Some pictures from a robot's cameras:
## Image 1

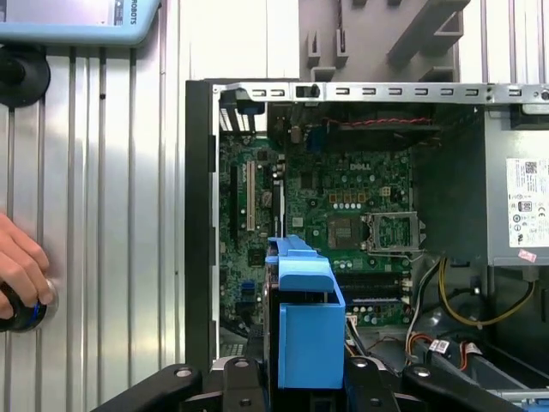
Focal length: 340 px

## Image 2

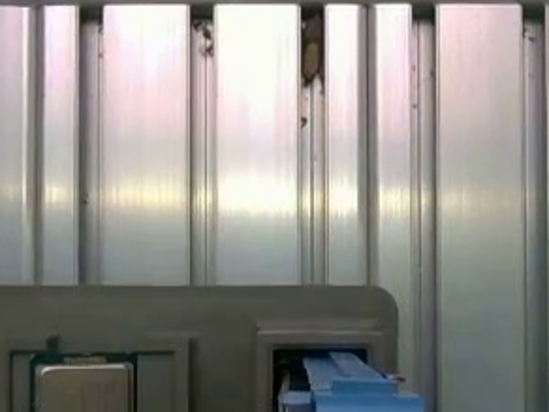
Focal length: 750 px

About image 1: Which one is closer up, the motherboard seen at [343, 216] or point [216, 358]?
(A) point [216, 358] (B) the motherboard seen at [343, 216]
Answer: A
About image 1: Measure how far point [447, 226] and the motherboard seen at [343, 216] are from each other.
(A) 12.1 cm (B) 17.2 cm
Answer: A
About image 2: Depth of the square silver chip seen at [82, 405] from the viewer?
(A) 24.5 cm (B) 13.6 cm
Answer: A
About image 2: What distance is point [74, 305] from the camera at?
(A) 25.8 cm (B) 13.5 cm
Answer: A
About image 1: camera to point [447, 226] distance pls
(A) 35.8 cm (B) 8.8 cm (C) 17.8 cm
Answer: A
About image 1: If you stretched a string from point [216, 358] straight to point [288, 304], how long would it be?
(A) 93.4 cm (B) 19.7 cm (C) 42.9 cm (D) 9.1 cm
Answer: B
